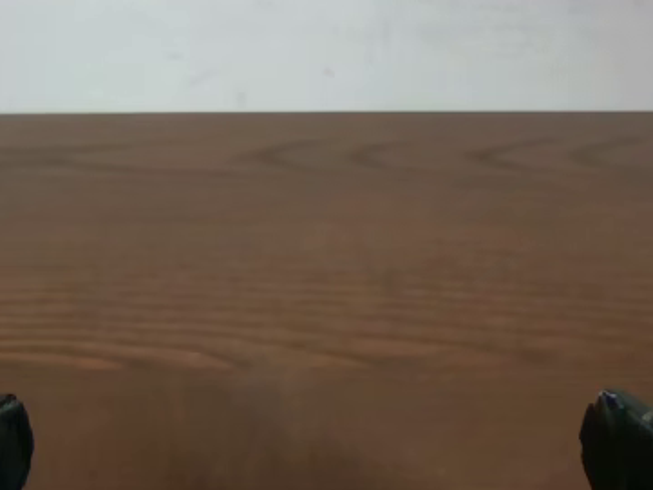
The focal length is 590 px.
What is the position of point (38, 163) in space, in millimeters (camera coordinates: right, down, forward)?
(-257, -73, 514)

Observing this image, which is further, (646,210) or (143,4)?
(143,4)

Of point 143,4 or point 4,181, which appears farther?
point 143,4

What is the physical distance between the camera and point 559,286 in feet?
1.28

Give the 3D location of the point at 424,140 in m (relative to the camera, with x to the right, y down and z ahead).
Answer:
(0.094, -0.102, 0.566)

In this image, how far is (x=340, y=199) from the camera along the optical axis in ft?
1.55

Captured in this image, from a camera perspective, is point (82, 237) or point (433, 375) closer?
point (433, 375)

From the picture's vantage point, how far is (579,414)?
1.006 feet

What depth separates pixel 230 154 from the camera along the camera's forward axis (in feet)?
1.75

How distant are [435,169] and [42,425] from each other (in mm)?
363

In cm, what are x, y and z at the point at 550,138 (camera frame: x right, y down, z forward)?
(21.9, -10.5, 57.4)

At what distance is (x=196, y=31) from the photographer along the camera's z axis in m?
0.56

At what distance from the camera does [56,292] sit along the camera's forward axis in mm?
373

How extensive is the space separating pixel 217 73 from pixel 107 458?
0.41 m

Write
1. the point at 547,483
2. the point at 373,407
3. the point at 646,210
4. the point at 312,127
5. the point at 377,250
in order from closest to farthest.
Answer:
the point at 547,483, the point at 373,407, the point at 377,250, the point at 646,210, the point at 312,127

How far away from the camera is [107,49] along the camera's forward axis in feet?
1.87

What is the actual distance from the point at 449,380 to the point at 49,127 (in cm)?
46.6

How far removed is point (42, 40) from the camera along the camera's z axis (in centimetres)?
56.0

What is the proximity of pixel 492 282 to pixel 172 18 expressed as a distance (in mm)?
391

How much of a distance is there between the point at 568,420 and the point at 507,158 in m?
0.29

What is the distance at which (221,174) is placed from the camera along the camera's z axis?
0.50 metres

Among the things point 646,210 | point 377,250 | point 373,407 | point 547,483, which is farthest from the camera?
point 646,210

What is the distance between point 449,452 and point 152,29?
0.47m
